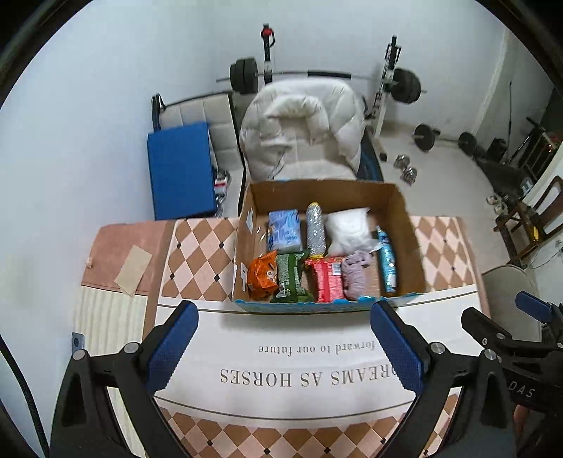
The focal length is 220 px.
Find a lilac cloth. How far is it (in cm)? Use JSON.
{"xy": [355, 275], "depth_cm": 40.1}
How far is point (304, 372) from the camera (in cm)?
36.6
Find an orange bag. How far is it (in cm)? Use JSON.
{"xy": [262, 275], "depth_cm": 41.1}
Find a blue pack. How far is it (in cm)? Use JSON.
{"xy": [283, 231], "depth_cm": 45.9}
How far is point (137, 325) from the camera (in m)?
0.413
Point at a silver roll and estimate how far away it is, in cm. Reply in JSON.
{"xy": [314, 229], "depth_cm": 46.3}
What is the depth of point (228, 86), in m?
1.538
